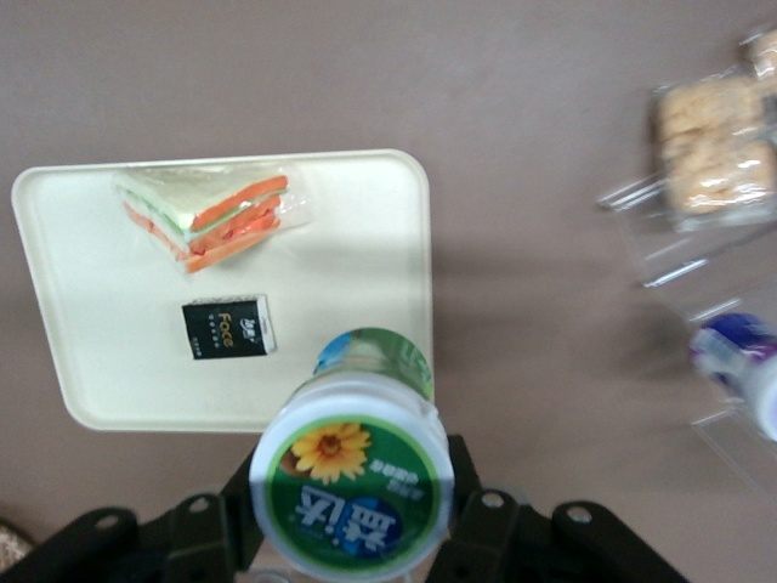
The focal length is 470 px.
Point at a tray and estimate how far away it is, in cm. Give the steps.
Position in the image: (349, 270)
Edges: (40, 305), (430, 284)
Size in the image = sqrt((430 - 40)^2 + (305 - 284)^2) = 391 px
True size ≈ 38.9 cm
Depth = focal length * true size / size in the image = 470 * 38.9 / 391 = 46.8 cm
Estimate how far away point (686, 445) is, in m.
0.444
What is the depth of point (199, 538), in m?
0.092
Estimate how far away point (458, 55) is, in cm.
37.3
